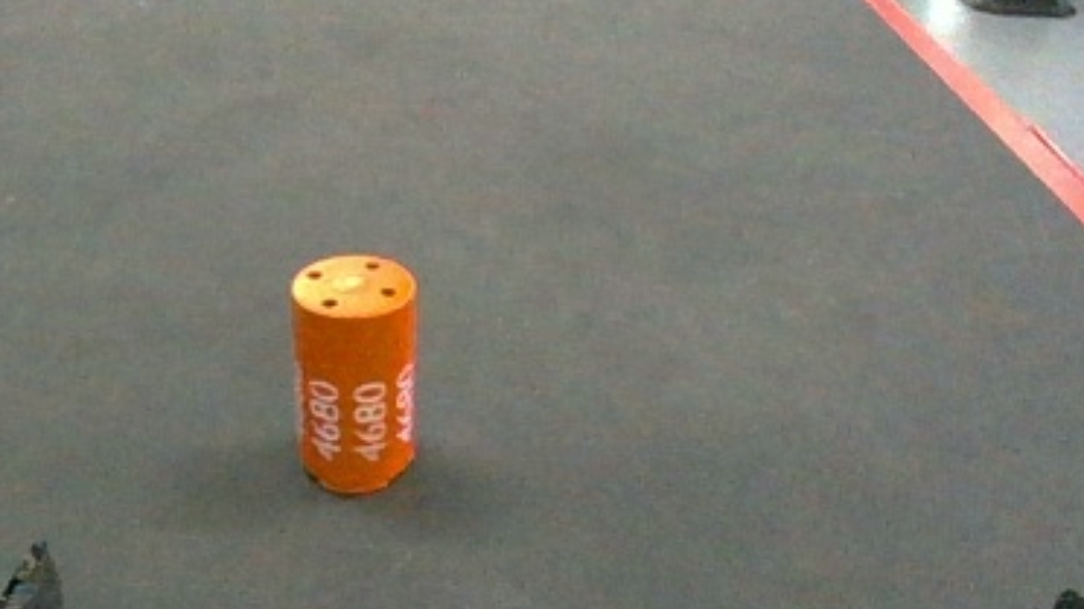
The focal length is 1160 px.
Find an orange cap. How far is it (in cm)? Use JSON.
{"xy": [359, 371], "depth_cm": 41.5}
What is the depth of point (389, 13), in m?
1.01
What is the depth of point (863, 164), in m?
0.74
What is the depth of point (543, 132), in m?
0.78
